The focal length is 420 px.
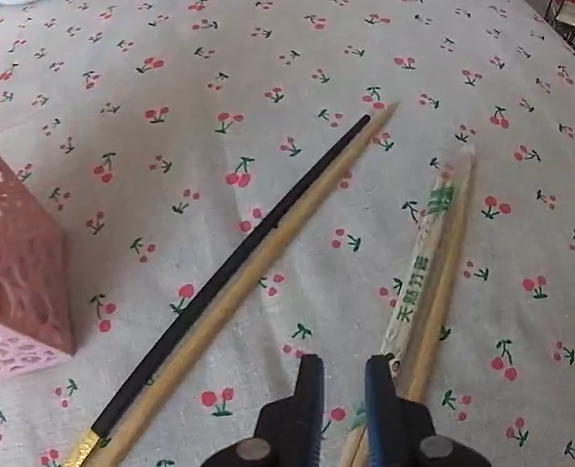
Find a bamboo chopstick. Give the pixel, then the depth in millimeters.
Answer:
(249,274), 170 millimeters

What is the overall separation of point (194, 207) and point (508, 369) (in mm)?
156

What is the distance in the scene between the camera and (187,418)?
0.15 m

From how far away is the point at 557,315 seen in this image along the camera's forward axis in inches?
6.26

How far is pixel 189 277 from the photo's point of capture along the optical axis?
0.17 m

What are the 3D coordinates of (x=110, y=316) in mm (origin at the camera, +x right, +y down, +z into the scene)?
(-77, 34, 167)

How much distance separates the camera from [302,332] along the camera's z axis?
16.2cm

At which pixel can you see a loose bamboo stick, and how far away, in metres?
(447,272), 0.169 metres

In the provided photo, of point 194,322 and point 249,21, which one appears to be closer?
point 194,322

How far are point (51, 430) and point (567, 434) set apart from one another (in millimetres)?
223

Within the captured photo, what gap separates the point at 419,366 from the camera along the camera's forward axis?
151 mm

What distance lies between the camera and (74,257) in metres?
0.18

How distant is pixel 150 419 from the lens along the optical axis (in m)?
0.15

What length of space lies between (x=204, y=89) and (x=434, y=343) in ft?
0.58

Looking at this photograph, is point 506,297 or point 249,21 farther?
point 249,21

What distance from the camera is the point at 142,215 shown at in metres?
0.19

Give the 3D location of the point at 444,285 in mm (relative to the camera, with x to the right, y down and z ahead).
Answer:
(66, 21, 167)

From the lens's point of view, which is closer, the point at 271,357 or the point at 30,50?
the point at 271,357

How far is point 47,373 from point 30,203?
0.07m

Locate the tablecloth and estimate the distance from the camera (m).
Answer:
(565,245), 0.175 m
